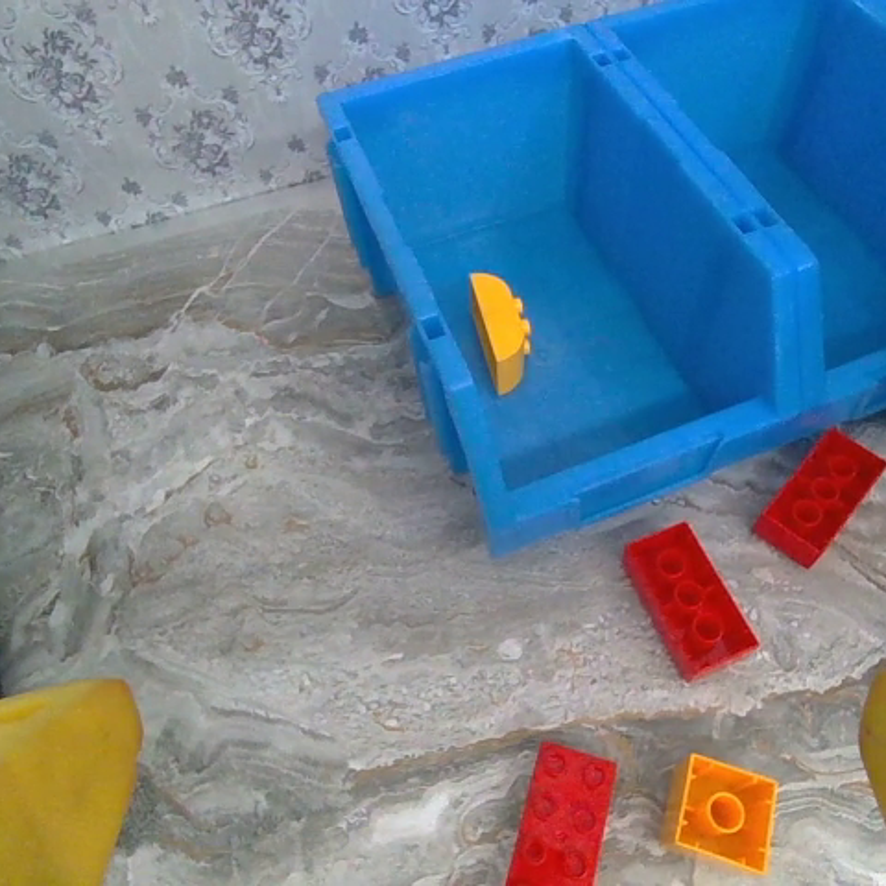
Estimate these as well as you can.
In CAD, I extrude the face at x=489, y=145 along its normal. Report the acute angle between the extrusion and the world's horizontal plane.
Roughly 1 degree.
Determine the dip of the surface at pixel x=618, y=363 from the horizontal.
Roughly 0 degrees.
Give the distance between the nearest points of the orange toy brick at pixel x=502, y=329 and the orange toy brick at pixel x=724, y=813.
Roughly 20.1 cm.
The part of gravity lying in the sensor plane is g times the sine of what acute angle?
Roughly 32 degrees.
